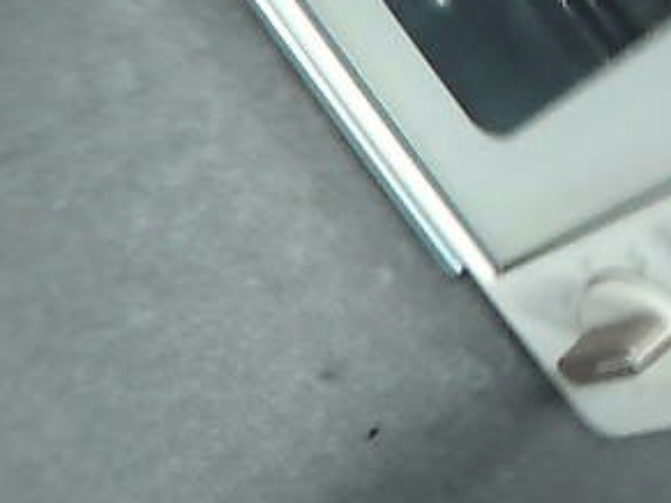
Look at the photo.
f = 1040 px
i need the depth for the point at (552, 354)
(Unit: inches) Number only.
13.3
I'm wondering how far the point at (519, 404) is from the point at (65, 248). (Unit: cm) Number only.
16.6
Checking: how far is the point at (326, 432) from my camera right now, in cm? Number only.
33.9
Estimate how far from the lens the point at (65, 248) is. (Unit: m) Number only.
0.323
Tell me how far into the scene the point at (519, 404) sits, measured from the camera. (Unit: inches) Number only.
14.5
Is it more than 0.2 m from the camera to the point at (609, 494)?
Yes
